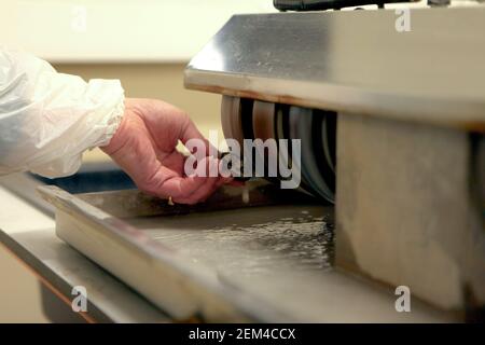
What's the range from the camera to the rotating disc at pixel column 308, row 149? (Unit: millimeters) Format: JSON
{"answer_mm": 1200}
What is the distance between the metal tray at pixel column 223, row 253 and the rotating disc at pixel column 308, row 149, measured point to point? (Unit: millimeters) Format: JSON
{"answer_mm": 149}
